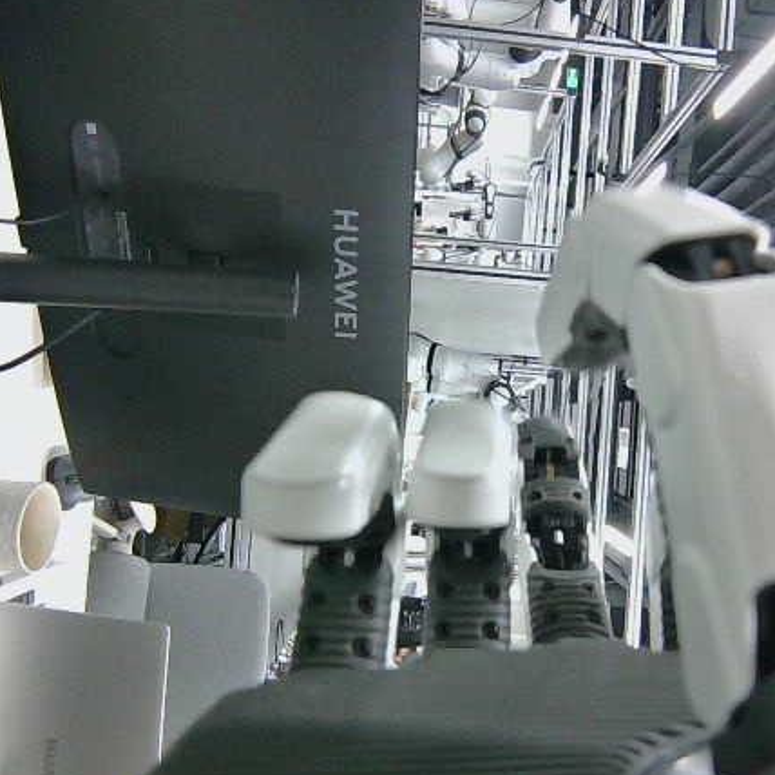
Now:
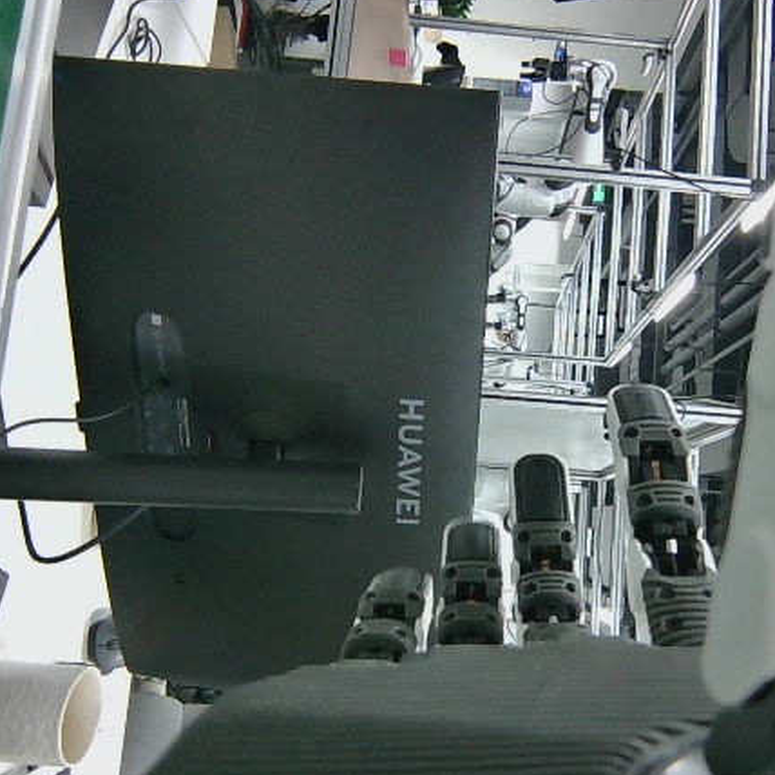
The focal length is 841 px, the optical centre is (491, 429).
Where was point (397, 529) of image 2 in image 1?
[336, 343]
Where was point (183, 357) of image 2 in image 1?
[120, 167]
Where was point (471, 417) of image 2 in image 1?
[405, 228]
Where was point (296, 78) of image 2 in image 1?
out of view
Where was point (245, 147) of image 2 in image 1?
out of view
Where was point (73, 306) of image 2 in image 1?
[6, 114]
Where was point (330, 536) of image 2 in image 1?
[271, 351]
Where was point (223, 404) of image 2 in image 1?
[161, 216]
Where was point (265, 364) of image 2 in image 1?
[200, 174]
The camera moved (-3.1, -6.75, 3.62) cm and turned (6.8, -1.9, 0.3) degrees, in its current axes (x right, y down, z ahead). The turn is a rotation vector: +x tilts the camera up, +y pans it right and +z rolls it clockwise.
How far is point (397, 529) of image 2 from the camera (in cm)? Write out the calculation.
In image 1: (336, 343)
Lens distortion: small
Without the rotation = (336, 343) rotated by (-6.8, 1.9, -0.3) degrees = (365, 444)
Shift in y = 444 - 529 = -85 px
Pixels from centre = 444 - 429 = 15 px
Depth = (focal length * move down - pixels from centre * move ahead) / shift = (841 * (-6.75) - 15 * 3.62) / (-85) = (-5676.75 - 54.3) / (-85) = -5731.05 / (-85) = 67.4 cm
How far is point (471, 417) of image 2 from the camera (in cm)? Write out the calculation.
In image 1: (405, 228)
Lens distortion: small
Without the rotation = (405, 228) rotated by (-6.8, 1.9, -0.3) degrees = (434, 332)
Shift in y = 332 - 417 = -85 px
Pixels from centre = 332 - 429 = -97 px
Depth = (focal length * move down - pixels from centre * move ahead) / shift = (841 * (-6.75) - (-97) * 3.62) / (-85) = (-5676.75 - (-351.14)) / (-85) = -5325.61 / (-85) = 62.7 cm
